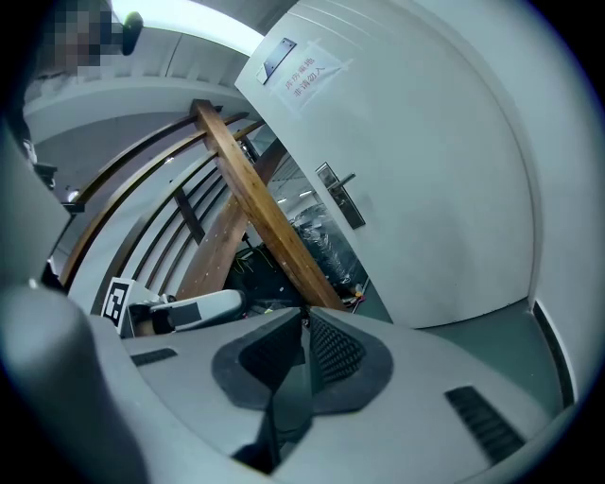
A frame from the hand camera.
1. I'm wondering how far the spot at pixel column 188, row 169 is from the lock plate seen at column 341, row 204. Measure in mm.
approximately 847 mm
2. Could you check if the lock plate seen at column 341, row 204 is closer to the camera than 900 mm?
yes
3. Not the pixel distance, the real one: how far is the spot at pixel column 286, row 116 from the spot at pixel column 262, row 206? Measure in mm.
approximately 505 mm
4. farther from camera: the spot at pixel column 414, row 127 than the spot at pixel column 289, row 313?
yes
5. Between the spot at pixel column 289, row 313 and the spot at pixel column 261, row 308, how far is it? Measure in mm.
approximately 760 mm
6. How big is the depth gap between the spot at pixel column 261, row 308 and the spot at pixel column 395, row 202? Measure in mm.
approximately 228 mm
